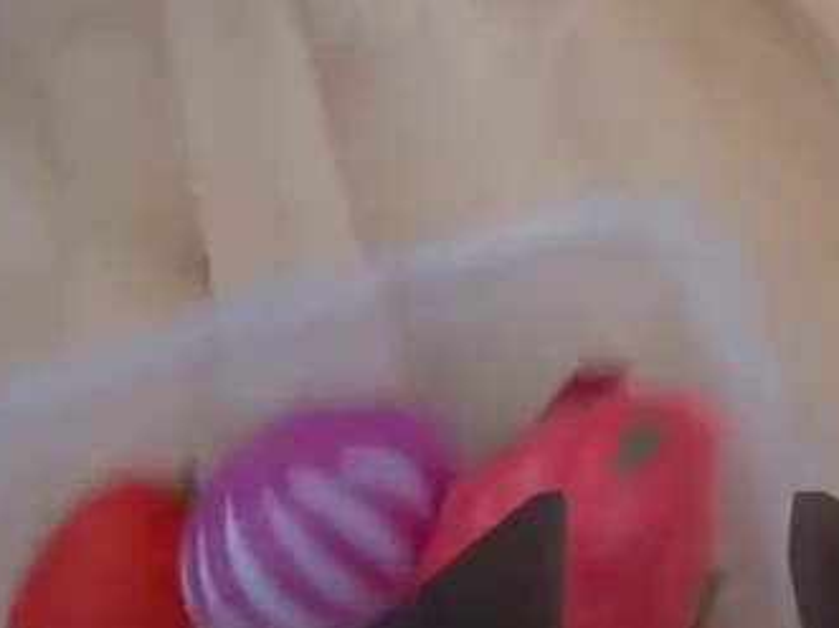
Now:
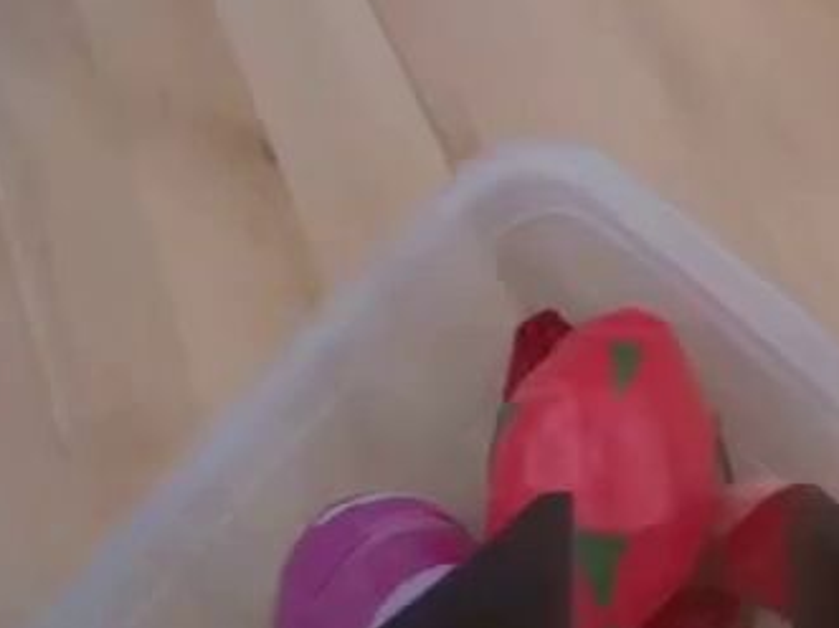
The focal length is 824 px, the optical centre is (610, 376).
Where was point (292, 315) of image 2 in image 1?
[190, 436]
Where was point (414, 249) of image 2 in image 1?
[326, 378]
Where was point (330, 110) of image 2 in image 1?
[272, 232]
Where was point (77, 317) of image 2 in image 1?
out of view
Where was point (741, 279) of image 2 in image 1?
hidden
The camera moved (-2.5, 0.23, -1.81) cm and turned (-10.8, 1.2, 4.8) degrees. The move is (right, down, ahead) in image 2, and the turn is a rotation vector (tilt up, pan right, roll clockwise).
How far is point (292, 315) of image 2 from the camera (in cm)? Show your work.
Same point in image 1: (190, 436)
Lens distortion: small
Corrected for the turn = (190, 436) rotated by (10.8, -1.2, -4.8) degrees = (168, 316)
Disparity in x = 168 − 292 = -124 px
Pixels from centre = 168 − 610 = -442 px
Depth = (focal length × move right − pixels from centre × move ahead) / disparity = (824 × (-2.5) − (-442) × (-1.81)) / (-124) = (-2060 − 800.02) / (-124) = -2860.02 / (-124) = 23.1 cm
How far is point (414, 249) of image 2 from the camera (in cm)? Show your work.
Same point in image 1: (326, 378)
Lens distortion: small
Corrected for the turn = (326, 378) rotated by (10.8, -1.2, -4.8) degrees = (297, 246)
Disparity in x = 297 − 414 = -117 px
Pixels from centre = 297 − 610 = -313 px
Depth = (focal length × move right − pixels from centre × move ahead) / disparity = (824 × (-2.5) − (-313) × (-1.81)) / (-117) = (-2060 − 566.53) / (-117) = -2626.53 / (-117) = 22.4 cm
